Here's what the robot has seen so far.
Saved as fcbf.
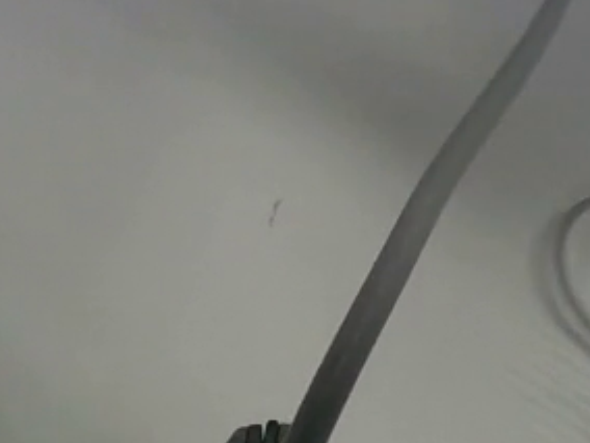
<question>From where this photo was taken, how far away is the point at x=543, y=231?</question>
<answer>34.5 cm</answer>
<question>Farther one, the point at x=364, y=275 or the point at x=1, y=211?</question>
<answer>The point at x=1, y=211</answer>
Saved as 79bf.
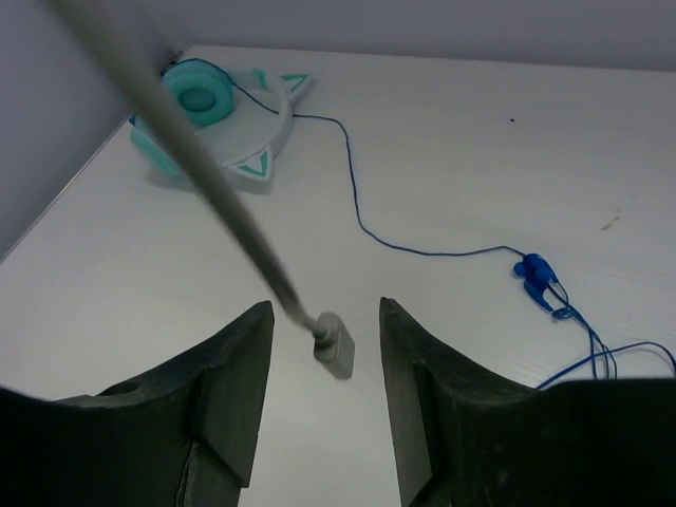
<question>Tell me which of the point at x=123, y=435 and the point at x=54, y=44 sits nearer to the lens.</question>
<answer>The point at x=123, y=435</answer>
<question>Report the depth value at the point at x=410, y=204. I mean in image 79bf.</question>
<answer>40.0 cm</answer>
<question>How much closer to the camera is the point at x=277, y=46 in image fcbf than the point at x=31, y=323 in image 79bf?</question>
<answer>6.9 cm</answer>
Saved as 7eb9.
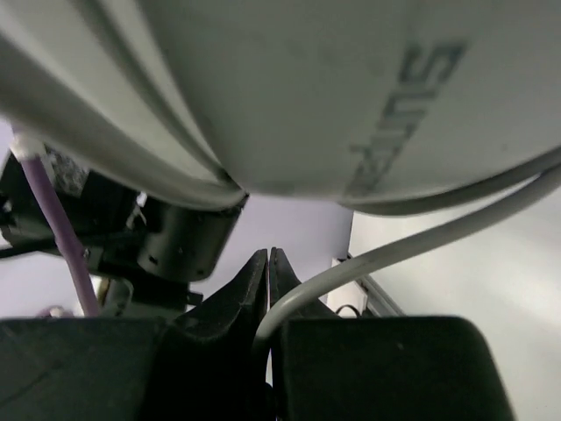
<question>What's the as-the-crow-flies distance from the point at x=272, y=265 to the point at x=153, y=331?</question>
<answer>8.8 cm</answer>
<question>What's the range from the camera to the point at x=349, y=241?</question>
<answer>72.7 cm</answer>
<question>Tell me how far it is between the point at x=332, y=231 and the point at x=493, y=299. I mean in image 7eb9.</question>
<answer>43.2 cm</answer>
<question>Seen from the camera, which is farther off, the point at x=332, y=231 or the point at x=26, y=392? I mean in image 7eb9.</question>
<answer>The point at x=332, y=231</answer>
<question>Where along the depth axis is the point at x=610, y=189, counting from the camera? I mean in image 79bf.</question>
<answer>35.0 cm</answer>
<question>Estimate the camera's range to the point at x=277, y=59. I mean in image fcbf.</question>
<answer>39.4 cm</answer>
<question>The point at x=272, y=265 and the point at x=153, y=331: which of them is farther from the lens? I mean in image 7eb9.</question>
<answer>The point at x=272, y=265</answer>
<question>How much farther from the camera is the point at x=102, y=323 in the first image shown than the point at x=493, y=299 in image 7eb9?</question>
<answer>10.8 cm</answer>
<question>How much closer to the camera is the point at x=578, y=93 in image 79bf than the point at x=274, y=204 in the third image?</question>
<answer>28.0 cm</answer>
